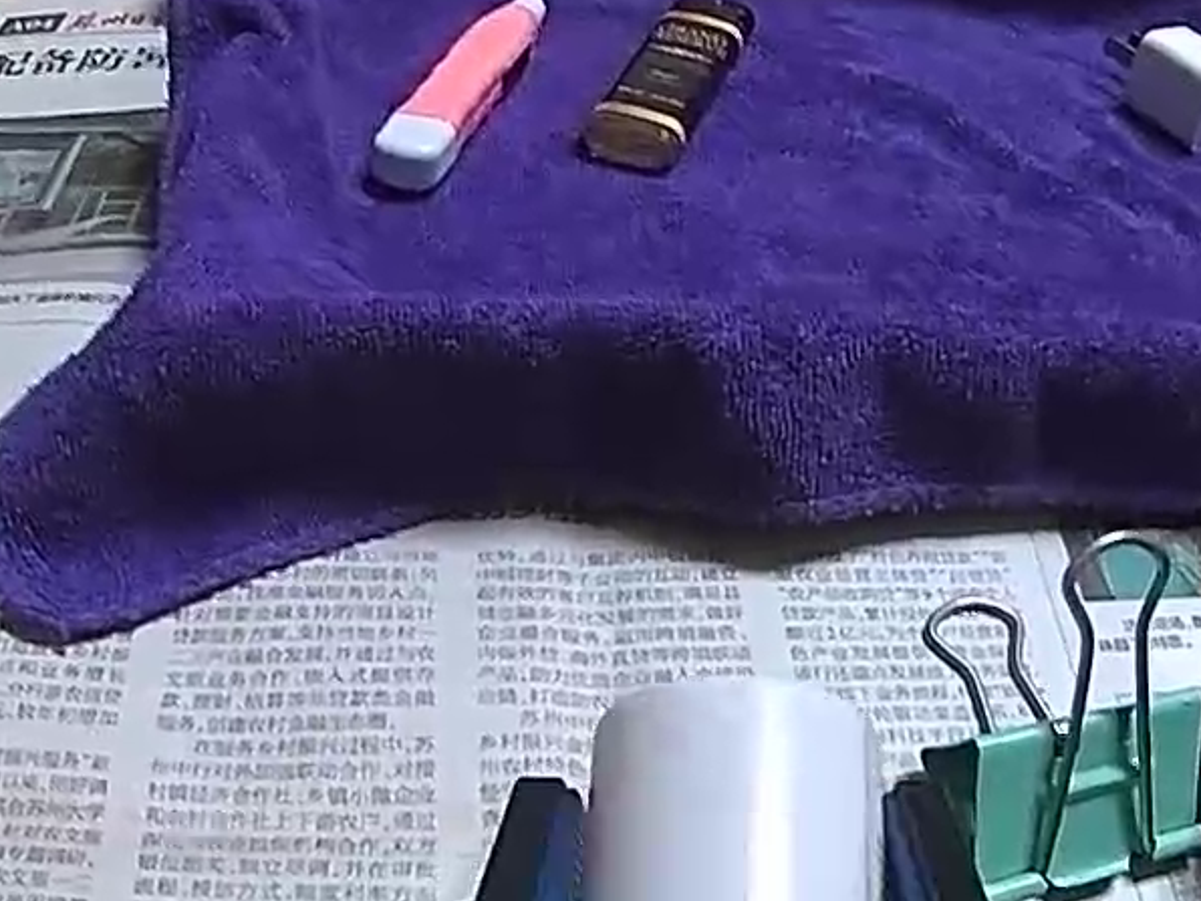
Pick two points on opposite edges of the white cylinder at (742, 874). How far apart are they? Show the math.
Physical size ≈ 2.6 cm
Edges: (585, 874), (879, 874)
Size in the image = 879 - 585 = 294 px
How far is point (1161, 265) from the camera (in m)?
0.285
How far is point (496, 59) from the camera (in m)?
0.281
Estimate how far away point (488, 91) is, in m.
0.277
